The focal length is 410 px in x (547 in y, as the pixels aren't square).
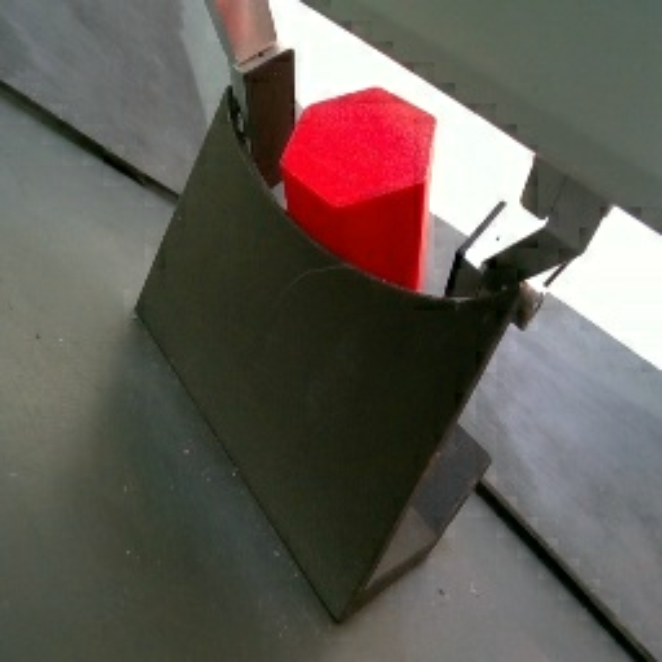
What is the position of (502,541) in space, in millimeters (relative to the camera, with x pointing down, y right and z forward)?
(96, 110, 246)

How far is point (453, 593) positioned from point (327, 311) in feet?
0.325

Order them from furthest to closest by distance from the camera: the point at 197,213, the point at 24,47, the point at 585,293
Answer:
the point at 585,293, the point at 24,47, the point at 197,213

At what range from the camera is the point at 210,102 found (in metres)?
0.432

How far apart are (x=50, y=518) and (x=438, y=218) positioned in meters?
0.466

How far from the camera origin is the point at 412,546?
141 mm

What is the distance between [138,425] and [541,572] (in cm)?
25.4

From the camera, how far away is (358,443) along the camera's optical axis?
0.105 metres

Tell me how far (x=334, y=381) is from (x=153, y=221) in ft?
0.751

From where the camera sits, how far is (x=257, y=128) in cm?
14.2

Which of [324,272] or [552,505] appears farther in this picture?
[552,505]

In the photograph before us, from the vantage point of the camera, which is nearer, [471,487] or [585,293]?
[471,487]

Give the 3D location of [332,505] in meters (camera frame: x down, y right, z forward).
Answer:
(0.034, 0.002, 0.106)

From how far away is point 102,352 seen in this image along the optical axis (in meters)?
0.124

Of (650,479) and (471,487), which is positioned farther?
(650,479)

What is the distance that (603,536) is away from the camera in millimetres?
274

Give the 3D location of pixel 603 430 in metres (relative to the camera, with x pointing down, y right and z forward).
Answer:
(0.058, 0.224, 0.320)

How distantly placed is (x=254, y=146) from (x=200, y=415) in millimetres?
74

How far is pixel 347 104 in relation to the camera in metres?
0.136

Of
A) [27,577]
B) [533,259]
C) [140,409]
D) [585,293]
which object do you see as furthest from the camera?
[585,293]

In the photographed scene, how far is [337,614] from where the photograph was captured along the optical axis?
0.332ft

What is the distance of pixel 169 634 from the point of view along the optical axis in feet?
0.232

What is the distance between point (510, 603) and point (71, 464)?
180 millimetres
